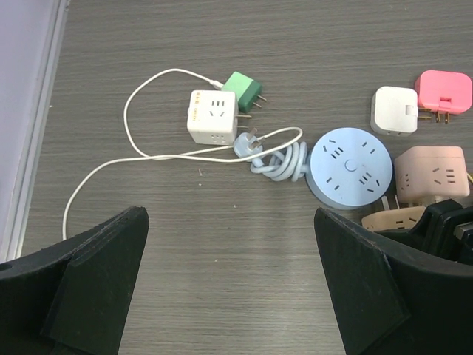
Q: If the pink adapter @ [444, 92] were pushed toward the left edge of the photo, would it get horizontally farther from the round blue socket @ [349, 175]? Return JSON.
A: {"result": "no"}
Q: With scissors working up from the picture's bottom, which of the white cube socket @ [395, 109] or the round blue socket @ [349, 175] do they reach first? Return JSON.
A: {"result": "the round blue socket"}
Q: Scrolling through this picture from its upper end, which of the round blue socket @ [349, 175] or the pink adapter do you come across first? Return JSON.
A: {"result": "the pink adapter"}
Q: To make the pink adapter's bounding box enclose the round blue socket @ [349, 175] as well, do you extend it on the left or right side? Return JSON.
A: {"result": "left"}
